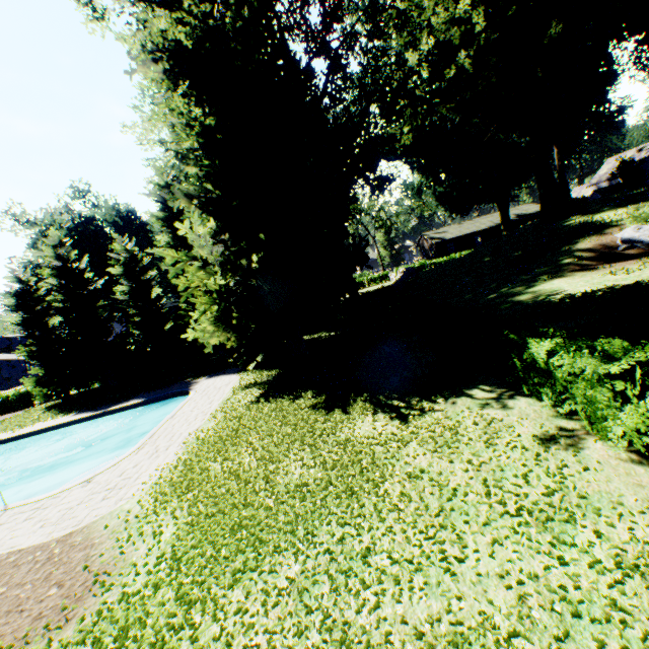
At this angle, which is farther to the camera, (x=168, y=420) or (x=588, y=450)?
(x=168, y=420)

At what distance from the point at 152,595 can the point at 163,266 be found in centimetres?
2519

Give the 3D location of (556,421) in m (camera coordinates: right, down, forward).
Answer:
(5.32, 2.23, 7.46)

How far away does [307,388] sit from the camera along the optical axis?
14.2 m

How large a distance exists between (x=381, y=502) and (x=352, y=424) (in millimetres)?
3542

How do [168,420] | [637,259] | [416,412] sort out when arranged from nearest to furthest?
[416,412]
[168,420]
[637,259]

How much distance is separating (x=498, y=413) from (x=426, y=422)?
71.7 inches

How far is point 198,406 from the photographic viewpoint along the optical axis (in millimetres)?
16312

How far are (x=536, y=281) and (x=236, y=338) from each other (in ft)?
57.7

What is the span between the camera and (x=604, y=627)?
12.1ft

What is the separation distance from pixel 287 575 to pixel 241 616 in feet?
2.71

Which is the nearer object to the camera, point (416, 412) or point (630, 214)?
point (416, 412)

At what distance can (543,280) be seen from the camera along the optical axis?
18812 millimetres

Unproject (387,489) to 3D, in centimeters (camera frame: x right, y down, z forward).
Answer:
(132, 343, 676)

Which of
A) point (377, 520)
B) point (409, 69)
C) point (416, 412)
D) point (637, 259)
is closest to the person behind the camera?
point (377, 520)

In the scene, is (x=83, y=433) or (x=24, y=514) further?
(x=83, y=433)

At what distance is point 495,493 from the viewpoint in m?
5.86

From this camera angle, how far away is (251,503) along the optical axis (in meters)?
7.52

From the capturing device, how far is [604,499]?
5223 mm

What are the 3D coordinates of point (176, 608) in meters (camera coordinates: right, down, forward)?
(-2.47, 4.76, 5.43)

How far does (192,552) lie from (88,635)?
179cm

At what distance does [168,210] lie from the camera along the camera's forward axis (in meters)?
25.8

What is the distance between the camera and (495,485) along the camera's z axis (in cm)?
605
